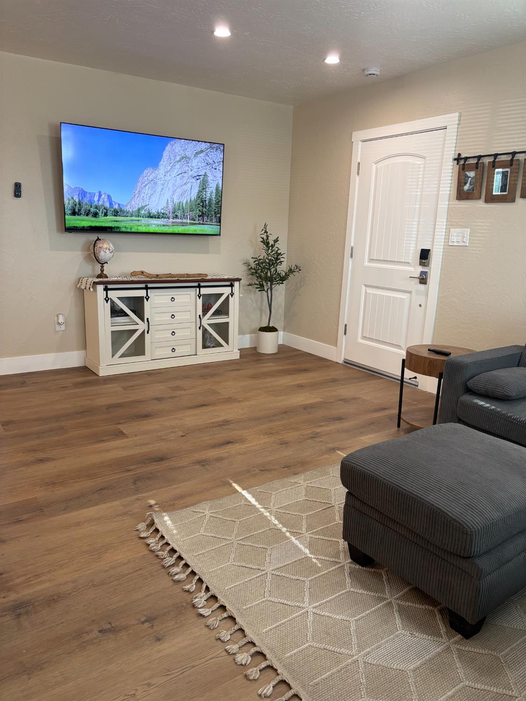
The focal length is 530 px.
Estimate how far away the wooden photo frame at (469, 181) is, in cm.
367.7
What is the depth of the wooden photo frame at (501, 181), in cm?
348.1
